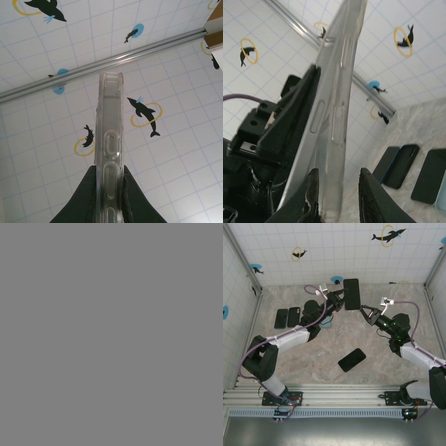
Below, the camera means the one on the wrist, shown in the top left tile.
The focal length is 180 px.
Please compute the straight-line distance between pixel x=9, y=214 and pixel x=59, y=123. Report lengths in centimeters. Approximately 35.5cm
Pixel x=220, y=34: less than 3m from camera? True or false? True
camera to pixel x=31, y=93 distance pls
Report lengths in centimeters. Approximately 71.9cm
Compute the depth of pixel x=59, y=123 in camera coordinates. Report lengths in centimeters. Approximately 69.9cm
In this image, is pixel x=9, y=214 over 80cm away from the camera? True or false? False
